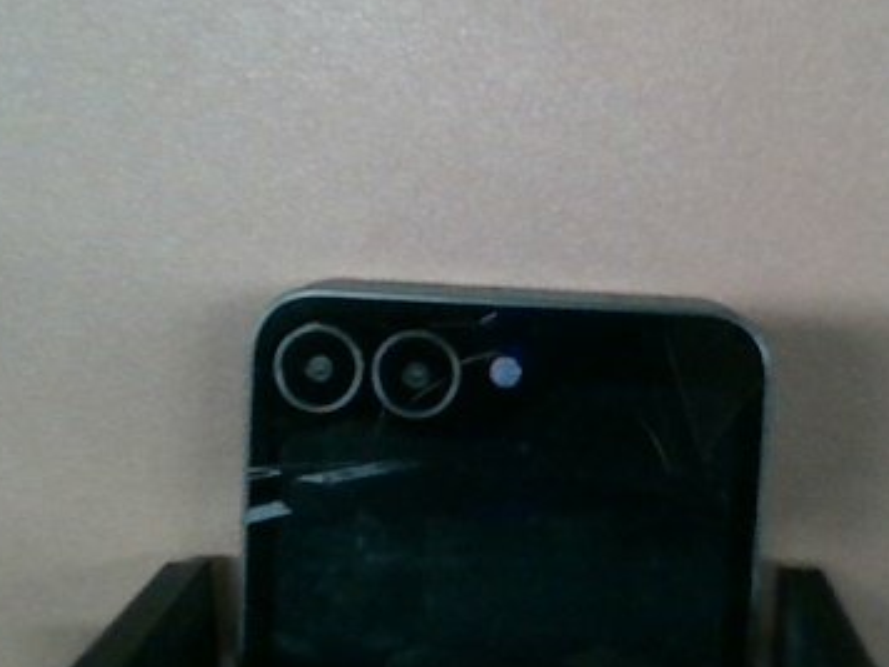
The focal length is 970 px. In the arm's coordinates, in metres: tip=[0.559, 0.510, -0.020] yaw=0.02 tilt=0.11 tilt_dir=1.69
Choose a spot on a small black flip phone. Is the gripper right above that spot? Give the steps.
Small black flip phone: pixel (500, 563)
Spot straight below the gripper: (504, 593)
Gap right in the image ~ 0.001 m
Gap up in the image ~ 0.016 m
Image right, in the arm's axes = (cos(yaw), sin(yaw)) = (cos(0.02), sin(0.02)) = (1.000, 0.020)
Image up, in the arm's axes = (-sin(yaw), cos(yaw)) = (-0.020, 1.000)
Move = gap right * image right + gap up * image up = 0.001 * (1.000, 0.020) + 0.016 * (-0.020, 1.000) = (0.001, 0.016) m
Goal = tip + move = (0.559, 0.510) + (0.001, 0.016) = (0.560, 0.526) m
Distance to move = sqrt(0.001**2 + 0.016**2) = 0.016 m
Lined up (within 0.02 m)? 0.016 < 0.02, so yes
